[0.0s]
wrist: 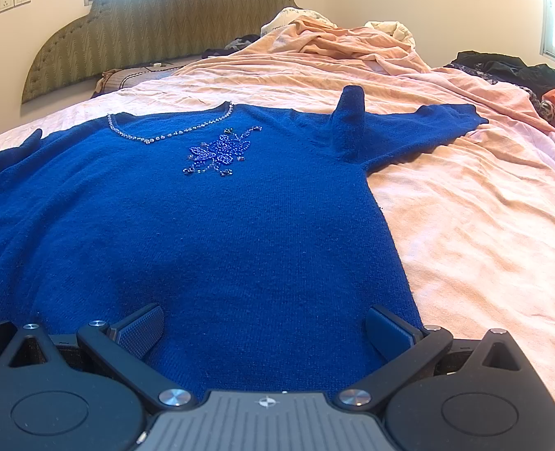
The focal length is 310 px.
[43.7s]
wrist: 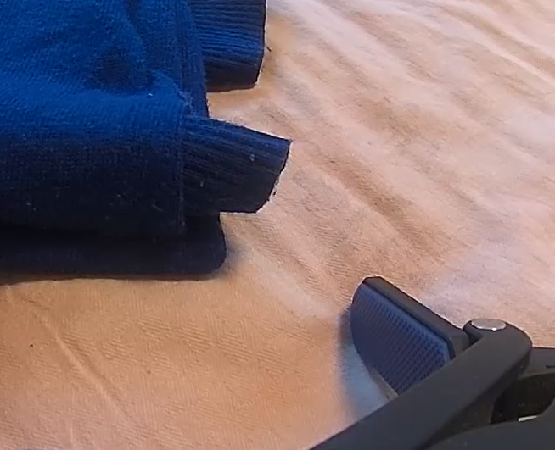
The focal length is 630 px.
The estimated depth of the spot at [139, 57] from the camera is 17.0cm.
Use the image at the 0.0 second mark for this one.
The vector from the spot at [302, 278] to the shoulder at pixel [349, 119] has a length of 20.5cm.
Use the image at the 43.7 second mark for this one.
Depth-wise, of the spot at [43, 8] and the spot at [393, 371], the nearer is the spot at [393, 371].
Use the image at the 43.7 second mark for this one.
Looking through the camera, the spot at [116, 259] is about 14.9cm away.
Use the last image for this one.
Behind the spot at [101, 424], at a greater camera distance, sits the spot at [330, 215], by 5.3cm.
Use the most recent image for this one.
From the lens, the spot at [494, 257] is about 16.9cm away.
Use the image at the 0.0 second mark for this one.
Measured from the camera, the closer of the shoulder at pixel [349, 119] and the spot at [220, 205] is the spot at [220, 205].
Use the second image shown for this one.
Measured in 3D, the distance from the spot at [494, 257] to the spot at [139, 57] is 11.4cm.
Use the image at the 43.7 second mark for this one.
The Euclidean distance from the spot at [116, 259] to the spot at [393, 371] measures 7.1cm.
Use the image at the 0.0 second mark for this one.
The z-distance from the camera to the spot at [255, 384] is 10.8cm.
